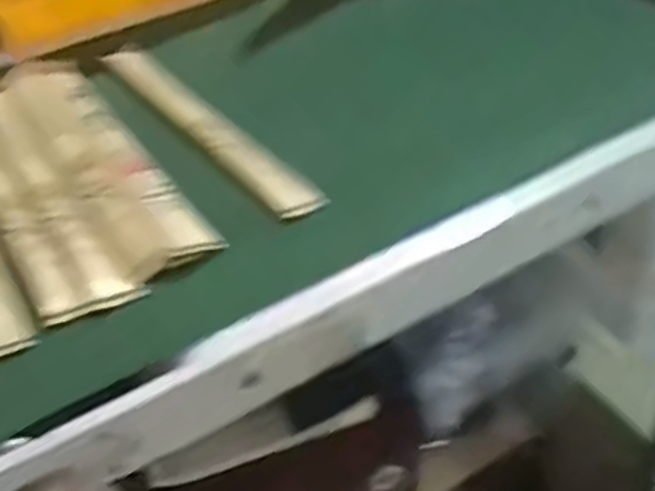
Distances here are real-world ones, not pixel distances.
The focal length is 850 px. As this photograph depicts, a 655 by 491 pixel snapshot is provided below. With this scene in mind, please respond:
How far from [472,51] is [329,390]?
30.2 cm

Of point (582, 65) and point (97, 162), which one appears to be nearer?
point (97, 162)

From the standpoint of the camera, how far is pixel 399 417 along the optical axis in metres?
0.660

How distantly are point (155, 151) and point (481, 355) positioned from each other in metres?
0.311

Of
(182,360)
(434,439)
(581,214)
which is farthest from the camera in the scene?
(434,439)

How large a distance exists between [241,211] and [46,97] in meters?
0.208

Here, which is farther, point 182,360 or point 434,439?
point 434,439

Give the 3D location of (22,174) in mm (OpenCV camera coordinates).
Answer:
(-213, -50, 596)

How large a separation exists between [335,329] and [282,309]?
0.038m

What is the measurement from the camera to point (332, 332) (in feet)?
1.648

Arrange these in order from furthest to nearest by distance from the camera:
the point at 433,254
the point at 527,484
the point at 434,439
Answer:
the point at 527,484 > the point at 434,439 > the point at 433,254

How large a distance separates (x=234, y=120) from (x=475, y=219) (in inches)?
7.76

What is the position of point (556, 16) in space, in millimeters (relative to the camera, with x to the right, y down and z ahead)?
(205, -205, 750)

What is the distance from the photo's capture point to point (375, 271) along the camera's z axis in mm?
504

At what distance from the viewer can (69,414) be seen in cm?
44.5

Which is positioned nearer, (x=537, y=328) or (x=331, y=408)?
(x=331, y=408)

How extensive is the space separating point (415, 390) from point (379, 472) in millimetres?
71

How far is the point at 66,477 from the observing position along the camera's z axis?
0.450 metres

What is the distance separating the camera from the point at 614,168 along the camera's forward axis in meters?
0.568

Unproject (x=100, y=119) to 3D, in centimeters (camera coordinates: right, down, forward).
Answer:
(-17.1, -9.5, 64.0)

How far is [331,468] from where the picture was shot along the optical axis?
2.091ft

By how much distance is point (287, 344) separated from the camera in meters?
0.486

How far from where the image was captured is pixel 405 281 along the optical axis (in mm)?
515
